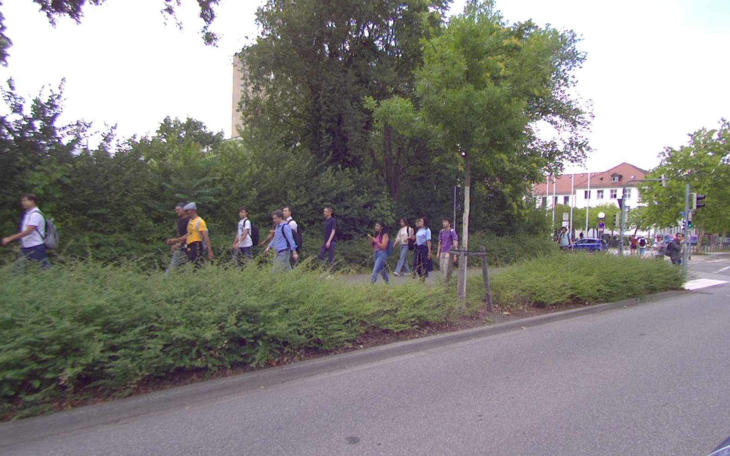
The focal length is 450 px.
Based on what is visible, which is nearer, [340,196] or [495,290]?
[495,290]

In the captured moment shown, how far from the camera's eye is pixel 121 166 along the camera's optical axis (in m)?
10.8

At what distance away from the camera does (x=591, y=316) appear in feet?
27.6

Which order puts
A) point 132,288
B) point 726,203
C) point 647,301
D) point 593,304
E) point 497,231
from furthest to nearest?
point 726,203, point 497,231, point 647,301, point 593,304, point 132,288

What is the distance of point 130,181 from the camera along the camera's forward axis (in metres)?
11.3

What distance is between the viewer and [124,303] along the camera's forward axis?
4.04 meters

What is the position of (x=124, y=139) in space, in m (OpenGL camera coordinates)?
(-5.42, 1.92, -10.11)

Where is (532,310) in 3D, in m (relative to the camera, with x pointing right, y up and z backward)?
(3.13, -1.48, -8.41)

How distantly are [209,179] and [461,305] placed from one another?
666 cm

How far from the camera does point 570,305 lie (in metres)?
9.20

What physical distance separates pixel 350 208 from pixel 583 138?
2366 centimetres

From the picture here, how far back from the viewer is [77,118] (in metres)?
10.5

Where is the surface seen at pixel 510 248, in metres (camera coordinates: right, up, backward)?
(6.13, -0.83, -18.96)

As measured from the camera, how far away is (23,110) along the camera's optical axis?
9.17m

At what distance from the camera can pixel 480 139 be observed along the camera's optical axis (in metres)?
7.70

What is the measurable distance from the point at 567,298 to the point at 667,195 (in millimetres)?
43076

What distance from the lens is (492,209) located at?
20865 mm

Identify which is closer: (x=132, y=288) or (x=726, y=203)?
(x=132, y=288)

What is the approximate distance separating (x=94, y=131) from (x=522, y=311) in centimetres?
1051

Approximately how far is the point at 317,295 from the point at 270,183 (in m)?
8.37

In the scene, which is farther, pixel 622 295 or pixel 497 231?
pixel 497 231

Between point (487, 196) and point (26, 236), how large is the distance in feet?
55.5

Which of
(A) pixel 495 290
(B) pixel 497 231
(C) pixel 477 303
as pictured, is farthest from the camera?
(B) pixel 497 231
